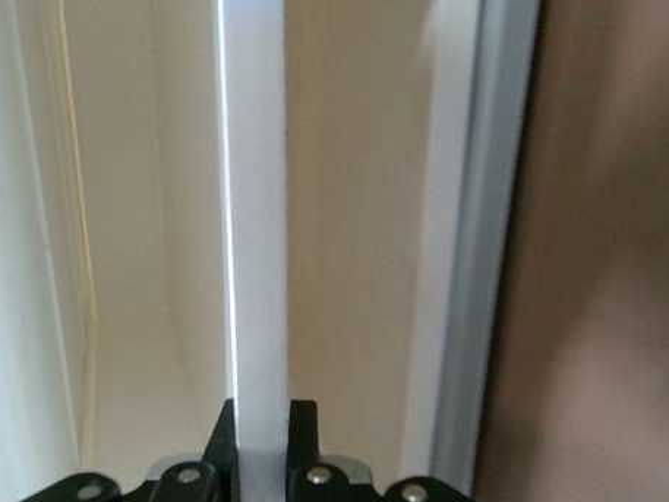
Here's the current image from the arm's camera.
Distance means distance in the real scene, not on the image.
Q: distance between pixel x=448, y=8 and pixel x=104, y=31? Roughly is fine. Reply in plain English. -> Straight-line distance, pixel x=448, y=8 to pixel x=104, y=31: 12 inches.
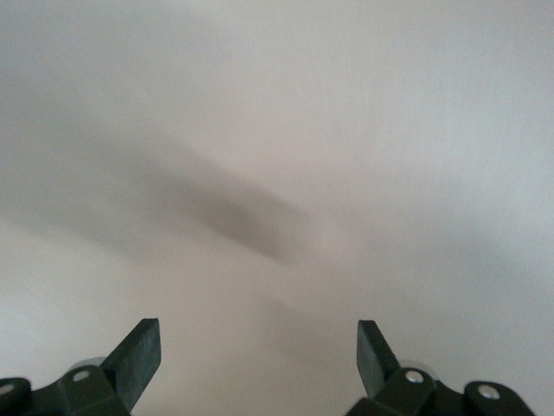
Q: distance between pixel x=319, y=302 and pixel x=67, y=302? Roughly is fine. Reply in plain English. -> Straight-line distance, pixel x=319, y=302 to pixel x=67, y=302: 7 inches.
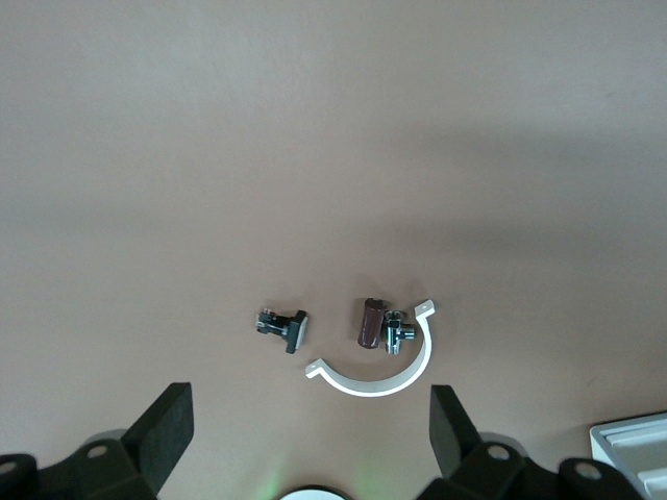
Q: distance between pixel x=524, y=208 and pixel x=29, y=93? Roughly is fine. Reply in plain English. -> Straight-line distance, pixel x=524, y=208 to pixel x=29, y=93: 23 inches.
